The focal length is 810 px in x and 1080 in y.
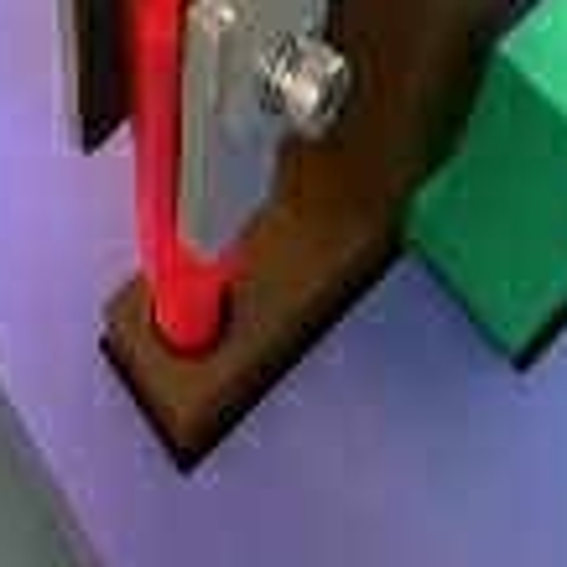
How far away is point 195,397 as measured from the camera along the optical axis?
6.99 inches

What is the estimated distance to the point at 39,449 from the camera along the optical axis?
0.184 meters

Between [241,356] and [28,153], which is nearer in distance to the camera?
[241,356]

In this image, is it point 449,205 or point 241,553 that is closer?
point 241,553

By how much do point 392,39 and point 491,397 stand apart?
0.235 ft

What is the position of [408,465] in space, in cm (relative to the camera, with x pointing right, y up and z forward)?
(2.8, -3.1, 19.2)

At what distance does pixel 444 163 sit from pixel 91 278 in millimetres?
87

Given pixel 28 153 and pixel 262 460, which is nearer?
pixel 262 460

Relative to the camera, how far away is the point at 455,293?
0.212 metres

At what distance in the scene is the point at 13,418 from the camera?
7.66 inches

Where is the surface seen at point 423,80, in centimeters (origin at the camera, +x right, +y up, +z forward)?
(2.7, 3.0, 17.1)

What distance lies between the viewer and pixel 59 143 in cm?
21.5

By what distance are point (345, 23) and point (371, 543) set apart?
0.084 m

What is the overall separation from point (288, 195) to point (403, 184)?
1.08 inches

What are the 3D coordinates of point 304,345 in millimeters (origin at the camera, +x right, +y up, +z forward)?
(5, -12, 207)

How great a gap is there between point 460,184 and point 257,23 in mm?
88

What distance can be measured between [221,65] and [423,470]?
101 mm

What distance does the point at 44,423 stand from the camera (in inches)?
7.22

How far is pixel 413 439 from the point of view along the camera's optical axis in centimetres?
19.5

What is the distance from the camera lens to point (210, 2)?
0.120m

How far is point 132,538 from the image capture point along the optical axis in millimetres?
176
